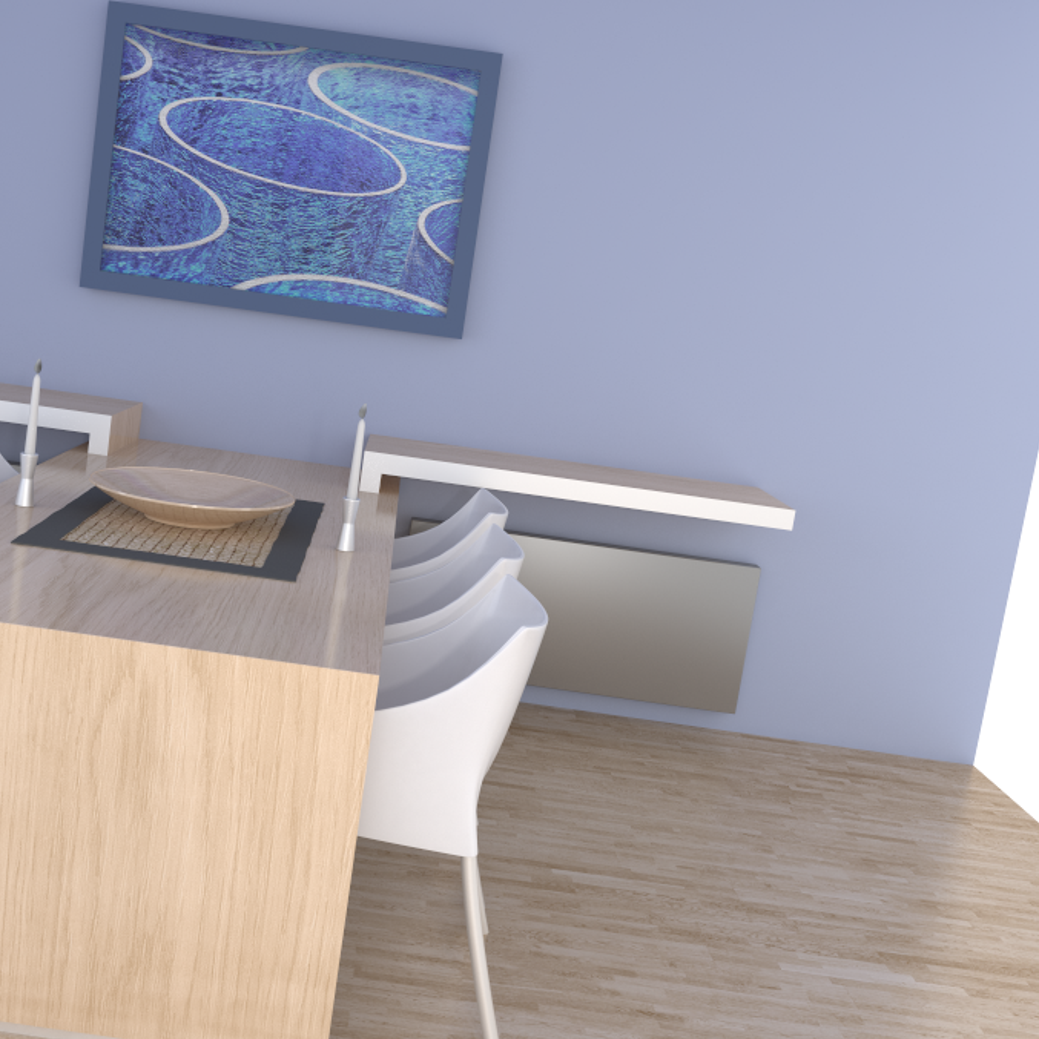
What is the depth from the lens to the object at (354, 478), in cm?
316.5
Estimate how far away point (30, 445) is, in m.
3.151
